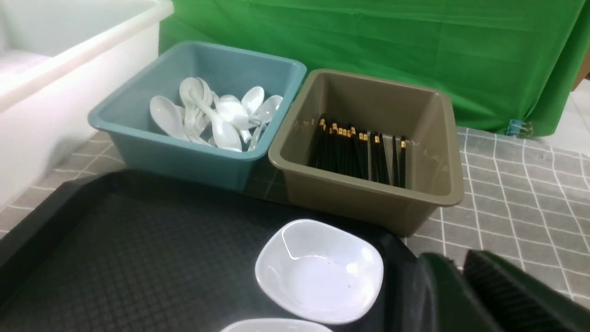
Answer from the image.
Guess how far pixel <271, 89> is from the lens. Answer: 72.0 cm
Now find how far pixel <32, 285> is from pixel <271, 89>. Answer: 45.0 cm
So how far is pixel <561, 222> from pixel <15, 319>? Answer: 63.7 cm
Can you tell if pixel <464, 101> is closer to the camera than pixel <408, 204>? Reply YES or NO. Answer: NO
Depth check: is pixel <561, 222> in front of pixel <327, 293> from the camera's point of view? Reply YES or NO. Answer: NO
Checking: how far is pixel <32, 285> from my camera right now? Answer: 42.3 cm
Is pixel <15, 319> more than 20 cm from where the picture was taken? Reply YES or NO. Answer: YES
